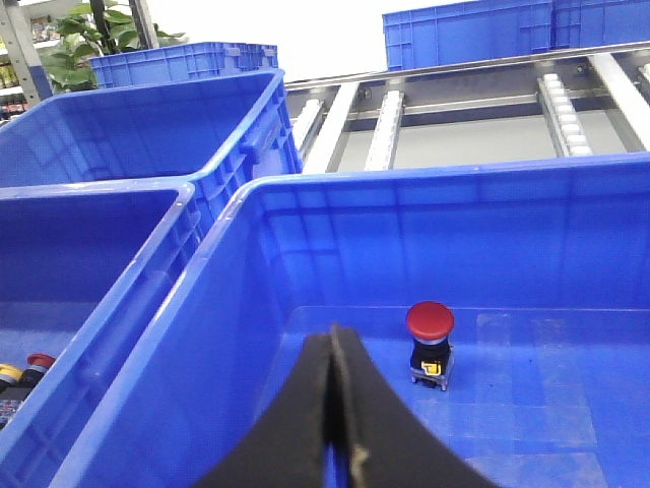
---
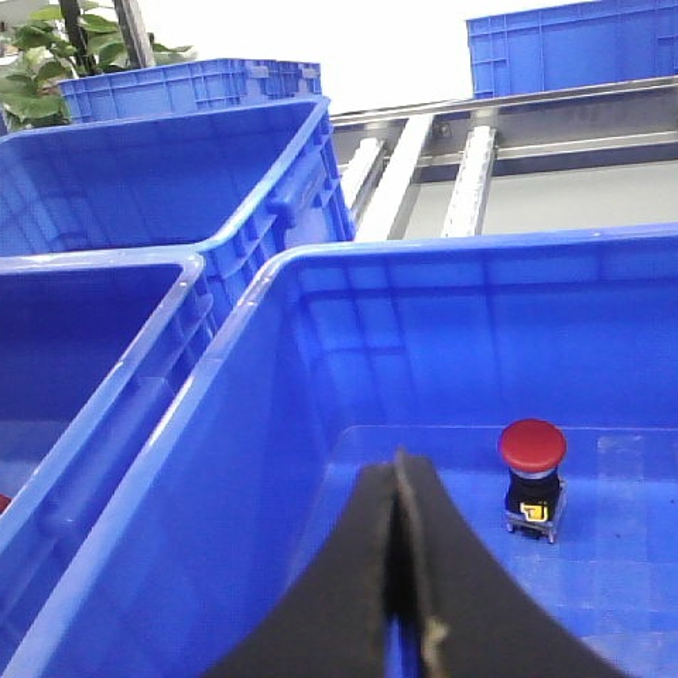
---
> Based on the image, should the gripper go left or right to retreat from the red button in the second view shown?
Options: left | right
left
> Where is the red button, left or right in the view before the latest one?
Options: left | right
right
